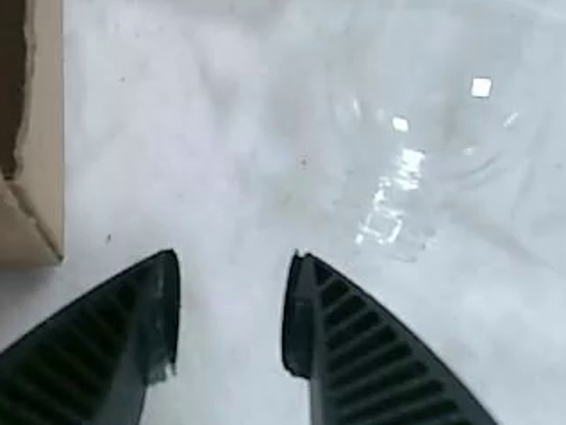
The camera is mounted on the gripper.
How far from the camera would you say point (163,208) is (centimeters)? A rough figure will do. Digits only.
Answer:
17
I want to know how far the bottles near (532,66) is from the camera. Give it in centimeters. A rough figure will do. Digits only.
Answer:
19
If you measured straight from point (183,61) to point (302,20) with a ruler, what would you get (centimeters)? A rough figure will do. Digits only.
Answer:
3
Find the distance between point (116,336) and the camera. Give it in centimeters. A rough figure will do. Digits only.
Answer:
11
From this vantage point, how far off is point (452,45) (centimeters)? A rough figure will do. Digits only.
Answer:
19
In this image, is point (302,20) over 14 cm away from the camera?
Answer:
Yes
